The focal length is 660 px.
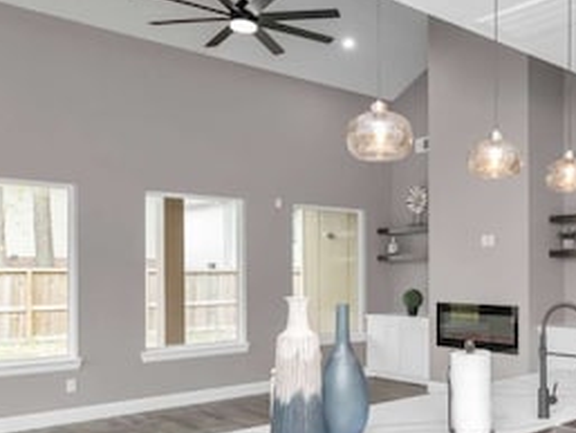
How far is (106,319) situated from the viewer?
6542 mm

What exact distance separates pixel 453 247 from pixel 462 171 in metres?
0.78

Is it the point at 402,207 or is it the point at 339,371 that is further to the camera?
the point at 402,207

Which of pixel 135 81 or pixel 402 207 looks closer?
pixel 135 81

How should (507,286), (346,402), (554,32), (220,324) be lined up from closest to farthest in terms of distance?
(346,402), (554,32), (507,286), (220,324)

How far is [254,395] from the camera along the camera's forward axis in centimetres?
714

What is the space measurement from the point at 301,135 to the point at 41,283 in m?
3.03

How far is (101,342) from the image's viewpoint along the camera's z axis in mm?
6499

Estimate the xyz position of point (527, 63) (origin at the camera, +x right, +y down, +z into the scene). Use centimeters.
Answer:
(222, -142, 582)

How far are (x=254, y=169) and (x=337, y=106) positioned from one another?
4.40 feet

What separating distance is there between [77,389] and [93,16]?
3257mm

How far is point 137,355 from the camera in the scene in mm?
6648

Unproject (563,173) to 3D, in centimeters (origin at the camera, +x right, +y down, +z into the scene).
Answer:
(130, -21, 292)

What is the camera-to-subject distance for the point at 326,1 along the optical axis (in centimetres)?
680

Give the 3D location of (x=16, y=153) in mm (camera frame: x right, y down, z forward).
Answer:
(-2143, -501, 6238)

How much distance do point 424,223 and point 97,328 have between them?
369 cm

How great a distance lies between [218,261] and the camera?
734 centimetres

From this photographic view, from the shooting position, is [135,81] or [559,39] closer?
[559,39]

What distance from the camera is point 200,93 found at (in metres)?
7.12

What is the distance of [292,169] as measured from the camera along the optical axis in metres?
7.65

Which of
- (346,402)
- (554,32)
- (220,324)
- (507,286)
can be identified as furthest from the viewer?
(220,324)

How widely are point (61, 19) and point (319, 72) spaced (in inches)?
102

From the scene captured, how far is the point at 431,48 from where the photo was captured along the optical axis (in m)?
6.91
